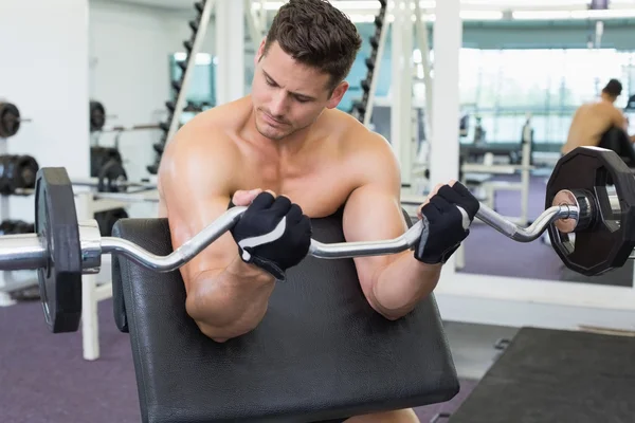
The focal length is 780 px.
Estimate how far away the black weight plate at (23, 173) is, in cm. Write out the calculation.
Opposite edges: (23, 155), (23, 189)
Actual span: about 20.5 cm
Apparent span = 189 - 155 = 34 px
Depth = focal length * actual span / apparent span = 780 * 20.5 / 34 = 470.3 cm
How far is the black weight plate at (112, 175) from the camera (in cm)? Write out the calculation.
Opposite edges: (112, 158), (112, 192)
Actual span: about 17.2 cm
Apparent span = 192 - 158 = 34 px
Depth = focal length * actual span / apparent span = 780 * 17.2 / 34 = 394.6 cm
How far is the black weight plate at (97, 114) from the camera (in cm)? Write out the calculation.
Opposite edges: (96, 100), (97, 131)
Actual span: about 20.5 cm
Apparent span = sqrt((97 - 96)^2 + (131 - 100)^2) = 31 px
Depth = focal length * actual span / apparent span = 780 * 20.5 / 31 = 515.8 cm
